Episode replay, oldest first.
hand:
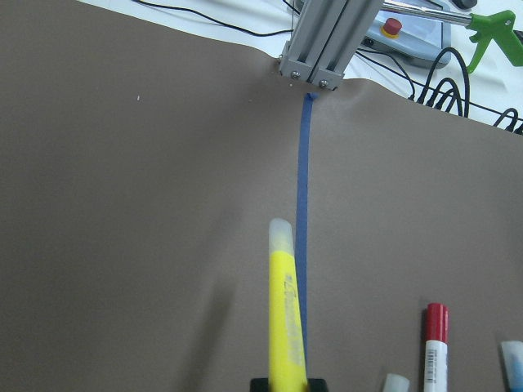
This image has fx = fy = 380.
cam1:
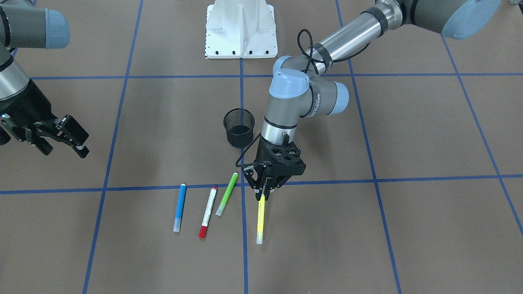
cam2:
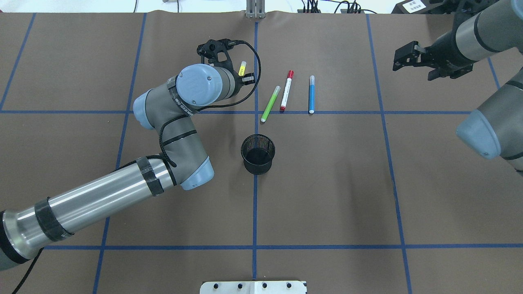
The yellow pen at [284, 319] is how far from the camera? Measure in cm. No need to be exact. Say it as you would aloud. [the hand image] seventeen centimetres
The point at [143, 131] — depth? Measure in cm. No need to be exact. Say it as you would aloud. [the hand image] thirty-two centimetres
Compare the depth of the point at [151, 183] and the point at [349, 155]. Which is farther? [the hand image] the point at [349, 155]
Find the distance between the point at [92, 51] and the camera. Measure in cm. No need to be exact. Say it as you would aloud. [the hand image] thirty-five centimetres
